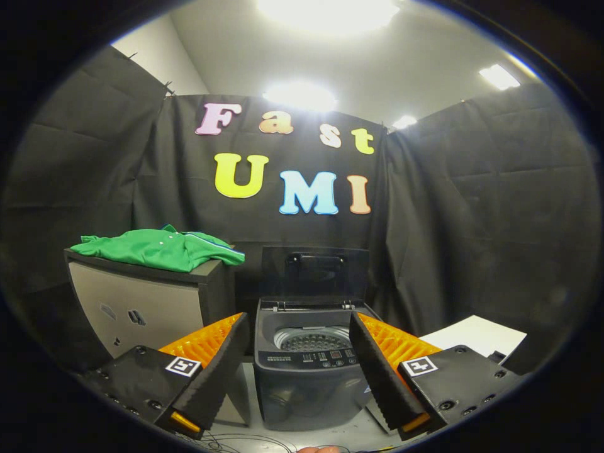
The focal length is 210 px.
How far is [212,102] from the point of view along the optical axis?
108.0 centimetres

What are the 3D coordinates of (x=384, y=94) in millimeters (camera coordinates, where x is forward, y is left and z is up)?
(2105, -1118, 2121)

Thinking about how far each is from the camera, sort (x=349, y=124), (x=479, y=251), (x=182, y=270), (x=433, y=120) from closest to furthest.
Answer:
(x=182, y=270)
(x=479, y=251)
(x=433, y=120)
(x=349, y=124)

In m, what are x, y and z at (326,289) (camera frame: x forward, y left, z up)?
(0.627, -0.079, -0.231)

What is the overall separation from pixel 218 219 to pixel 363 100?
2644 mm

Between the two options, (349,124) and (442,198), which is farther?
(349,124)

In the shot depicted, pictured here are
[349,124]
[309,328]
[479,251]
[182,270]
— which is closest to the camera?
[182,270]

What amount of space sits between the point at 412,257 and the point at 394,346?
1.154m

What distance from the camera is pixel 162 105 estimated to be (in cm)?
93.6

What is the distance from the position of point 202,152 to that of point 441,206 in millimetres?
1447

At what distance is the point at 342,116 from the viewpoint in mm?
1391

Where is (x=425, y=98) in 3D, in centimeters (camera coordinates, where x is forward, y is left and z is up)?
(178.5, -158.7, 194.2)

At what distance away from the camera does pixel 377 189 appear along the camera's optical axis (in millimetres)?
1381

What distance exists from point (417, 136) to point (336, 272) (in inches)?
51.20

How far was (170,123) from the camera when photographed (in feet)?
3.181

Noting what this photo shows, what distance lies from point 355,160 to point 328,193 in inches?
15.16

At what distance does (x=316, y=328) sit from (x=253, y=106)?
5.020 feet

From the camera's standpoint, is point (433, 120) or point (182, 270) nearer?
point (182, 270)

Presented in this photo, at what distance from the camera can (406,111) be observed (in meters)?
2.194

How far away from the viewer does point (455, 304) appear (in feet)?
2.562

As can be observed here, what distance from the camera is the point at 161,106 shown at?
0.932 m

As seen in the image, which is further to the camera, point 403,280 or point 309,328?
point 403,280

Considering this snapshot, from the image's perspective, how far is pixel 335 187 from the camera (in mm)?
1280
